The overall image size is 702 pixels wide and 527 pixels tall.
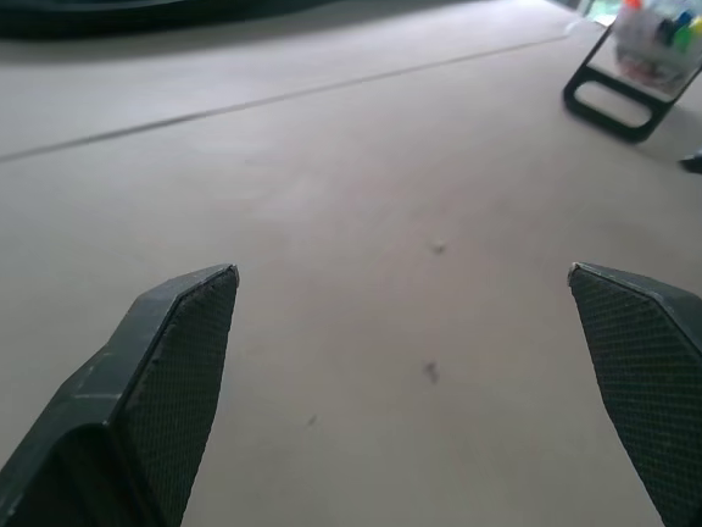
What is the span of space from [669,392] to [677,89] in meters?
0.379

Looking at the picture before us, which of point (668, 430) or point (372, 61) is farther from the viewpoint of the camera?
point (372, 61)

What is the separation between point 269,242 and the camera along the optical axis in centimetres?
22.8

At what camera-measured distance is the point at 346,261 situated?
230mm

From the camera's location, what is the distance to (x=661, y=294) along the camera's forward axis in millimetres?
74

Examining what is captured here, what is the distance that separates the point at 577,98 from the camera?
1.328 feet

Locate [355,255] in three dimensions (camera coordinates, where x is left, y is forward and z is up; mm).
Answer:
(-2, 235, 4)

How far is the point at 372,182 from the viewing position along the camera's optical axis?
0.292 metres

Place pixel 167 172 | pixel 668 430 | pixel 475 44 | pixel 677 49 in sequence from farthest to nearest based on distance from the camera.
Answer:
1. pixel 475 44
2. pixel 677 49
3. pixel 167 172
4. pixel 668 430

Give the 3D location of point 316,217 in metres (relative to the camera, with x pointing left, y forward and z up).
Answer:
(0.018, 0.252, 0.024)

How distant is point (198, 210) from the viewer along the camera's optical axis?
0.234 m

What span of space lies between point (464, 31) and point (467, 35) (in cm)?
1.3

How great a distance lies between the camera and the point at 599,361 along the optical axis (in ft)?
0.292

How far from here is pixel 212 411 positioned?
0.277 feet

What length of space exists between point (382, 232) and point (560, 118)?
0.253 m

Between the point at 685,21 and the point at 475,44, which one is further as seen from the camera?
the point at 475,44

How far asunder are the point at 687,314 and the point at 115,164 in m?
0.253

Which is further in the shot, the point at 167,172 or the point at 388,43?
the point at 388,43

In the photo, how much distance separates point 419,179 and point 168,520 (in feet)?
0.863

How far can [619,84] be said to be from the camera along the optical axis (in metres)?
0.373

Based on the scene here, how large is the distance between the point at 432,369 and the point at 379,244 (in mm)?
79

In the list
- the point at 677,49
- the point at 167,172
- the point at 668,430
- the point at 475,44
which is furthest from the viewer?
the point at 475,44

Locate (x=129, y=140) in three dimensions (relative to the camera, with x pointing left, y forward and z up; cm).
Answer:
(12.2, 26.5, 6.8)
